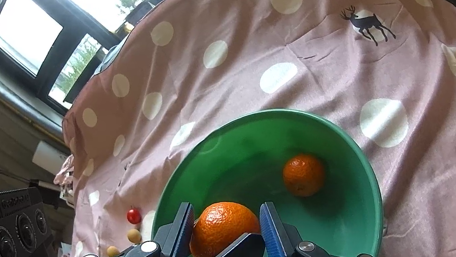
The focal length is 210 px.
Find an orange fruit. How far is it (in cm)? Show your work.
Location: (303, 173)
Edge pixels: (303, 153), (303, 196)
Size in pixels = 196 - 153 = 43 px
True size ≈ 4.0 cm
Distance = focal length · true size / size in pixels = 210 · 4.0 / 43 = 19.5 cm
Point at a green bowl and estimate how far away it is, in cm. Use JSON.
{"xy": [237, 164], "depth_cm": 24.6}
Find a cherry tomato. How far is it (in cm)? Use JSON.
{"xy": [133, 216], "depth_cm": 34.5}
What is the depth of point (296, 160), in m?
0.187
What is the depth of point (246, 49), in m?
0.385
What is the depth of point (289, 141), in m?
0.203
